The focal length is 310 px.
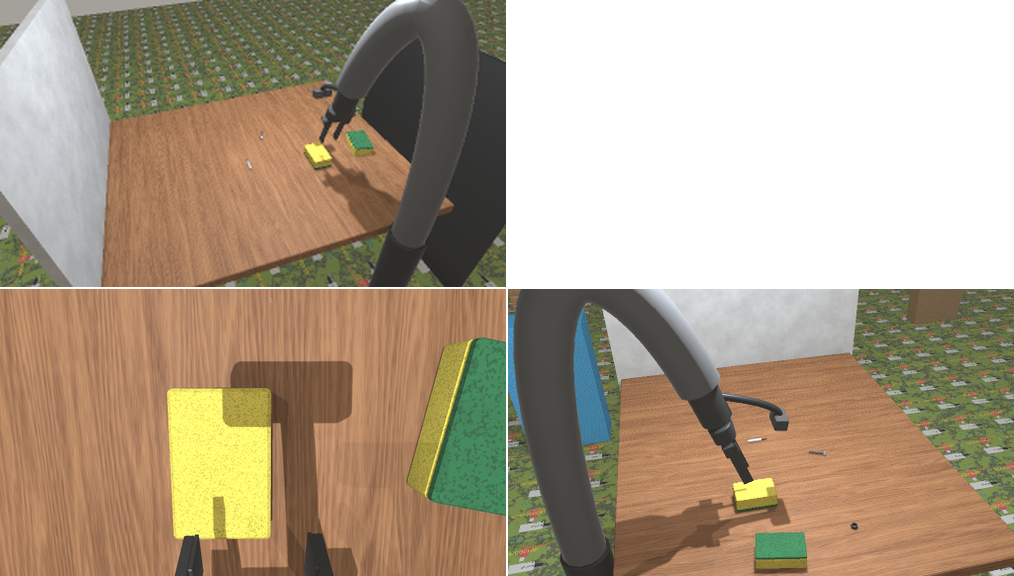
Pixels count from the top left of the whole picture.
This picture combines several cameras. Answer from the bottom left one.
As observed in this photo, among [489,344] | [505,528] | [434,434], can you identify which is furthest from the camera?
[505,528]

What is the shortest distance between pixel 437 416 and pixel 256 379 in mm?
111

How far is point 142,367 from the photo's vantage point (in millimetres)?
197

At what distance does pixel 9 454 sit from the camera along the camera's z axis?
0.675 feet

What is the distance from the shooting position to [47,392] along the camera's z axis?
199mm

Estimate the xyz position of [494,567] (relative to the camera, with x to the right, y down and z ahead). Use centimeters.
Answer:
(16.8, 9.4, 21.7)

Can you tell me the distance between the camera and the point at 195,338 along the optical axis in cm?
19.4

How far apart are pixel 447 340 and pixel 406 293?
39 mm

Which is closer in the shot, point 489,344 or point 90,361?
point 489,344

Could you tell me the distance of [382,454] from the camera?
205 millimetres

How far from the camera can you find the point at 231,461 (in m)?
0.17

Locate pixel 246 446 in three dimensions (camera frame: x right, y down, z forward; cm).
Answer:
(-0.3, 0.8, 16.8)

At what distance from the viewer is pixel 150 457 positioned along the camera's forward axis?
0.21 meters

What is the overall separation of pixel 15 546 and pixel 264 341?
220mm

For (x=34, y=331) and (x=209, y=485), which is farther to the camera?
(x=34, y=331)

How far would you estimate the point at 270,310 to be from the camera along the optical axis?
0.19 meters

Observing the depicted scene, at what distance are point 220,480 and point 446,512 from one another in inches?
6.18
